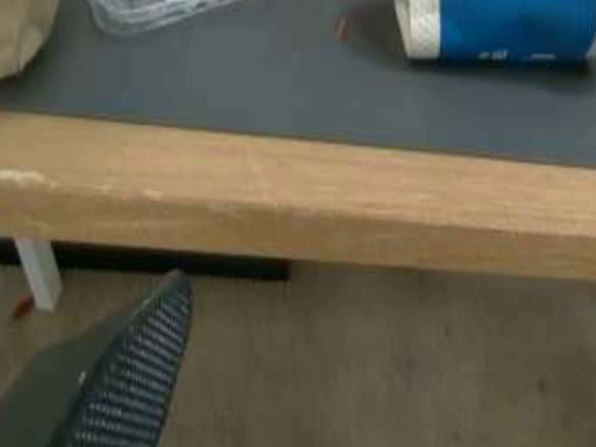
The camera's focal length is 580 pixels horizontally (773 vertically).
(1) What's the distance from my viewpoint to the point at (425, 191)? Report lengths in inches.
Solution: 8.9 in
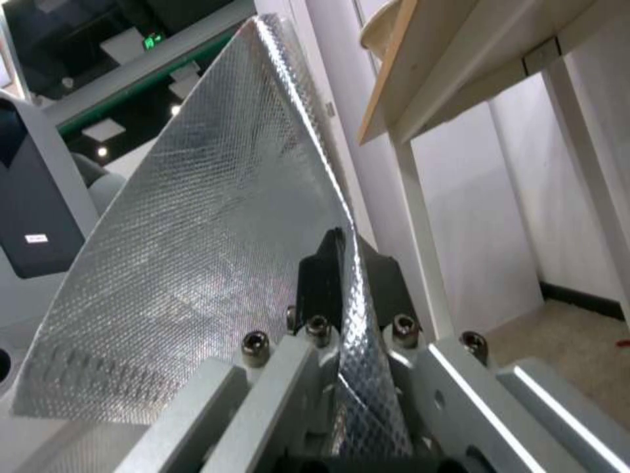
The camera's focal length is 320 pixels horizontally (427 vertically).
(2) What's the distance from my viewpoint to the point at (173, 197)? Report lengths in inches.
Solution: 6.5 in
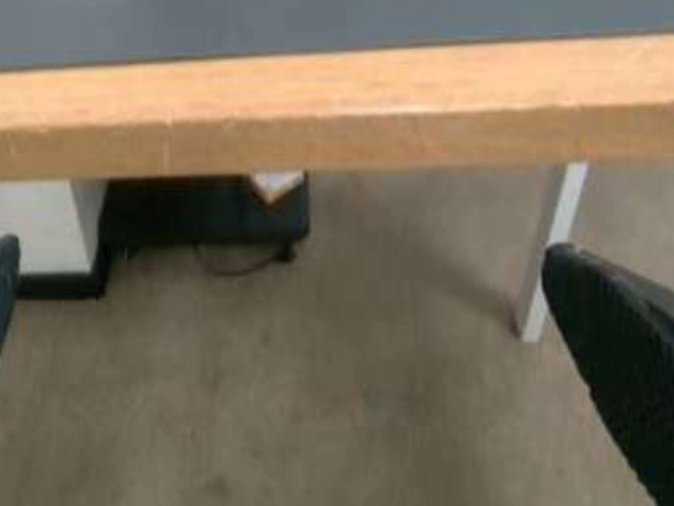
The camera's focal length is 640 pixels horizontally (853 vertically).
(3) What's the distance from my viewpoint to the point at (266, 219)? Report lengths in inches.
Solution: 48.5 in
